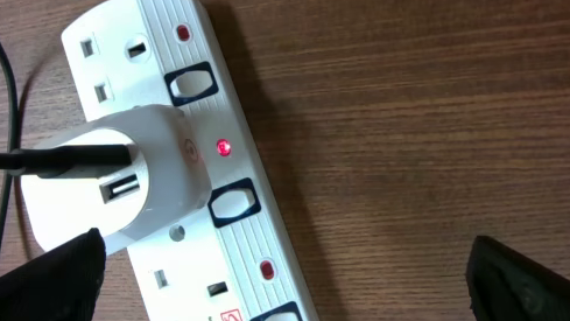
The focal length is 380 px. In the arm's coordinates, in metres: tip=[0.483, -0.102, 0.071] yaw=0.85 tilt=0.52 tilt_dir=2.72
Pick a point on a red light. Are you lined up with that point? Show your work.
Red light: pixel (224, 145)
Going straight down, the gripper lands at: (315, 201)
Gap right in the picture ≈ -0.038 m
Gap up in the picture ≈ 0.025 m
Picture right, in the arm's axes = (cos(yaw), sin(yaw)) = (cos(0.85), sin(0.85)) = (0.660, 0.751)
Picture up, in the arm's axes = (-sin(yaw), cos(yaw)) = (-0.751, 0.660)
Move = gap right × picture right + gap up × picture up = -0.038 × (0.660, 0.751) + 0.025 × (-0.751, 0.660) = (-0.044, -0.012) m
Goal = tip + move = (0.483, -0.102) + (-0.044, -0.012) = (0.439, -0.114) m
Distance to move = √((-0.044)² + (-0.012)²) = 0.046 m
Lined up (within 0.02 m)? 0.046 ≥ 0.02, so no
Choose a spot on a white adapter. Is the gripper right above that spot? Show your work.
White adapter: pixel (128, 202)
Going straight down, the gripper lands at: (315, 201)
Gap right in the picture ≈ -0.058 m
Gap up in the picture ≈ 0.007 m
Picture right, in the arm's axes = (cos(yaw), sin(yaw)) = (cos(0.85), sin(0.85)) = (0.660, 0.751)
Picture up, in the arm's axes = (-sin(yaw), cos(yaw)) = (-0.751, 0.660)
Move = gap right × picture right + gap up × picture up = -0.058 × (0.660, 0.751) + 0.007 × (-0.751, 0.660) = (-0.044, -0.039) m
Goal = tip + move = (0.483, -0.102) + (-0.044, -0.039) = (0.439, -0.141) m
Distance to move = √((-0.044)² + (-0.039)²) = 0.059 m
Lined up (within 0.02 m)? 0.059 ≥ 0.02, so no
